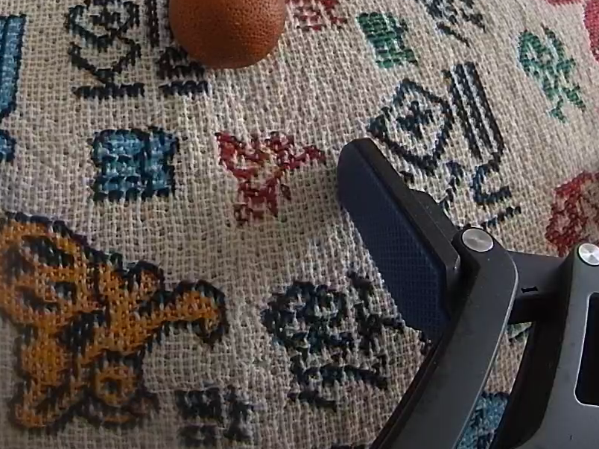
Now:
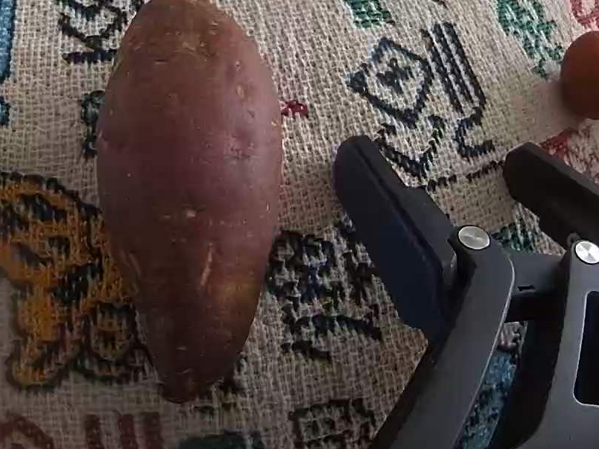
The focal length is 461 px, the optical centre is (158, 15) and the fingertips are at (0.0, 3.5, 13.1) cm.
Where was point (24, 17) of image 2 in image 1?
[32, 45]
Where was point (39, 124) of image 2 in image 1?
[46, 163]
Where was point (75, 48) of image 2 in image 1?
[85, 82]
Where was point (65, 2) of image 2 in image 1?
[76, 30]
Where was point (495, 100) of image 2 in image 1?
[513, 145]
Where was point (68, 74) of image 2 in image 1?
[78, 111]
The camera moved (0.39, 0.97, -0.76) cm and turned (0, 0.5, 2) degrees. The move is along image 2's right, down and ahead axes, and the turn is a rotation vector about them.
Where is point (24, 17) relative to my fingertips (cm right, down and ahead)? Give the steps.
Match in image 1: (32, 45)
Lens distortion: small
With the camera's turn undone = (32, 45) rotated by (0, -0.5, -2) degrees = (29, 50)
Disparity in y = 50 − 17 = 33 px
Pixels from centre = 50 − 15 = 35 px
Depth = (focal length × move down − pixels from centre × move ahead) ÷ disparity = (461 × 0.97 − 35 × (-0.76)) ÷ 33 = (447.17 − (-26.6)) ÷ 33 = 473.77 ÷ 33 = 14.4 cm
Right of the camera = (x − centre x) × depth ÷ focal length = (24 − 158) × 14.4 ÷ 461 = -4.2 cm
Down from the camera = (y − centre y) × depth ÷ focal length = (17 − 15) × 14.4 ÷ 461 = 0.1 cm
From the fingertips = (right, down, depth) − fingertips = (-4.2, 0.1, 14.4) − (0.0, 3.5, 13.1) = (-4.2, -3.4, 1.3) cm
If I closed now, would that point be between the fingertips? no
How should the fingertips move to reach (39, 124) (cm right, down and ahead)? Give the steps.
Match in image 1: (46, 163)
Lens distortion: too large to triangulate
Depth ≈ 12.1 cm
Right of the camera ≈ -3.3 cm
Down from the camera ≈ 3.0 cm
From the fingertips = (right, down, depth) − fingertips = (-3.3, 3.0, 12.1) − (0.0, 3.5, 13.1) = (-3.3, -0.5, -1.0) cm
If I closed now, would that point be between the fingertips? maybe
